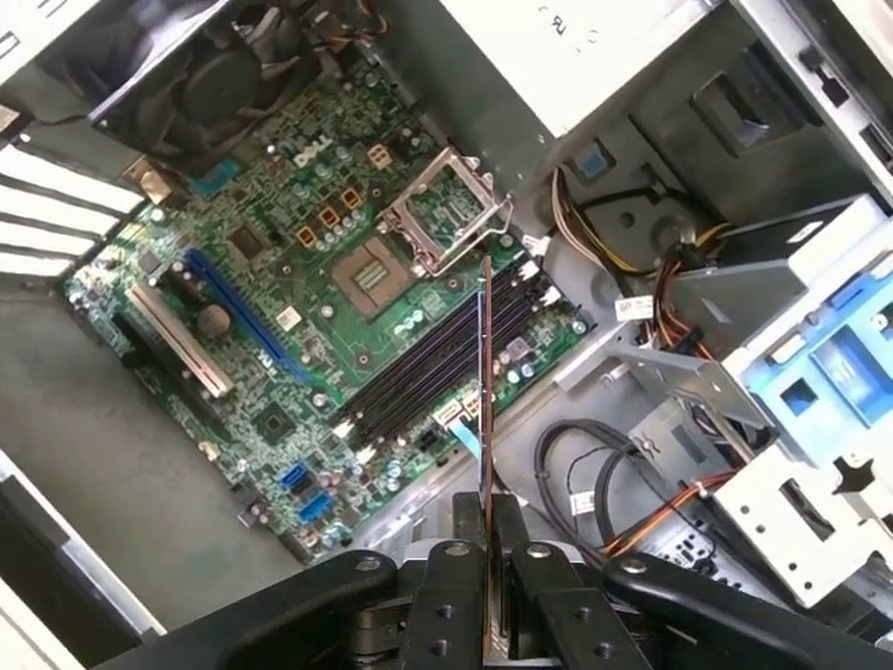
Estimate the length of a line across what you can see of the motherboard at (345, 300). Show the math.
Actual span ≈ 24.9 cm
Edges: (184, 428), (492, 185)
Span in the image = √((492 − 184)² + (428 − 185)²) = 392 px
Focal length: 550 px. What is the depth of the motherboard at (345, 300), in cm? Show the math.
Distance from the camera = focal length × actual span / span in the image = 550 × 24.9 / 392 = 34.9 cm
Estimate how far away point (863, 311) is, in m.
0.200
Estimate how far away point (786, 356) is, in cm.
20.6
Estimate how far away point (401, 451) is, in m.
0.359
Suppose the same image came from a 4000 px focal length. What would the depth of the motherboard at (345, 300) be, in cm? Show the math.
Distance from the camera = focal length × actual span / span in the image = 4000 × 24.9 / 392 = 254.1 cm
